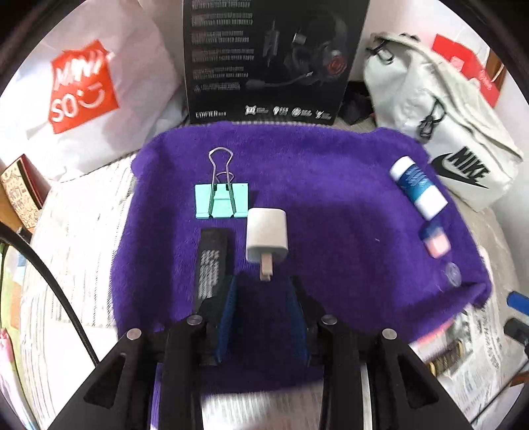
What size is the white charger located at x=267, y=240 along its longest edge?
0.047 meters
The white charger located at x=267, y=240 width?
0.026 meters
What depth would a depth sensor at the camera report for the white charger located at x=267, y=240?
0.123 meters
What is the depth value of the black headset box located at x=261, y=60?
0.172 meters
